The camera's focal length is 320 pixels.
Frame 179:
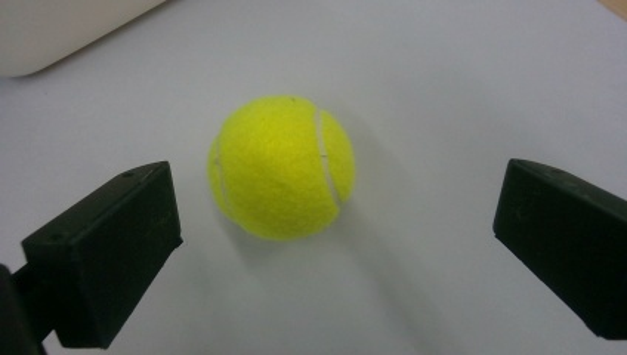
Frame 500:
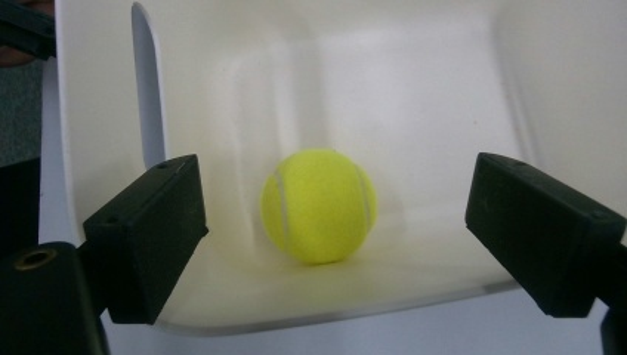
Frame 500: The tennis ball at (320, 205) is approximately 0.063m in width.
